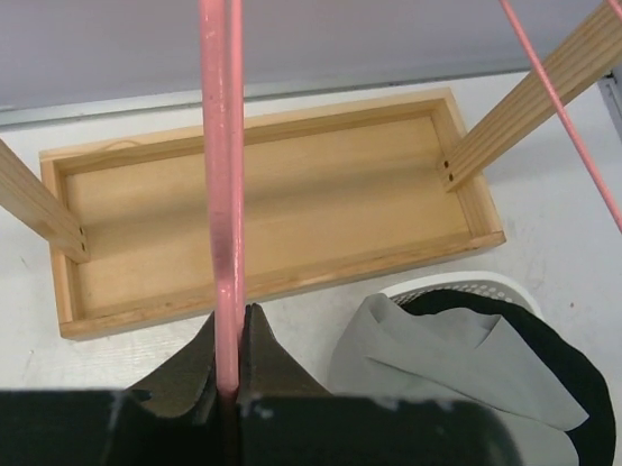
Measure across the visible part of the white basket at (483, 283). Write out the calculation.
Real span ≈ 16.0 cm
Opposite edges: (401, 283), (531, 297)
Span in the image = sqrt((531 - 401)^2 + (297 - 283)^2) = 131 px
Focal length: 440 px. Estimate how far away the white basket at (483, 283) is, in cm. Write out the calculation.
Distance = focal length * real span / span in the image = 440 * 16.0 / 131 = 53.7 cm
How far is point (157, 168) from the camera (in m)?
0.60
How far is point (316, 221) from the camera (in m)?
0.61
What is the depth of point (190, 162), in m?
0.61
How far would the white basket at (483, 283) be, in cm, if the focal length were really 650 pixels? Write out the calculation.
Distance = focal length * real span / span in the image = 650 * 16.0 / 131 = 79.4 cm
